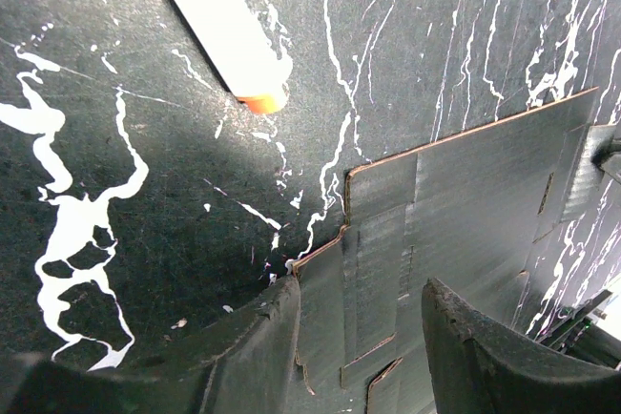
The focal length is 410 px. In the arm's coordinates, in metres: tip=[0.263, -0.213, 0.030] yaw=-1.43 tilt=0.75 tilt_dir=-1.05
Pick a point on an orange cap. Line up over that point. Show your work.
Orange cap: at (263, 103)
Going straight down, the gripper lands at: (332, 258)
Offset right in the image: about -0.024 m
Offset up in the image: about 0.068 m
Image right, in the arm's axes = (cos(yaw), sin(yaw)) = (cos(-1.43), sin(-1.43)) = (0.140, -0.990)
Image up, in the arm's axes = (-sin(yaw), cos(yaw)) = (0.990, 0.140)
Move = offset right * image right + offset up * image up = -0.024 * (0.140, -0.990) + 0.068 * (0.990, 0.140) = (0.064, 0.033) m
New position = tip + move = (0.263, -0.213) + (0.064, 0.033) = (0.327, -0.180) m
Length of the move = sqrt(0.064^2 + 0.033^2) = 0.072 m
Already lined up (within 0.02 m)? 0.072 >= 0.02, so no
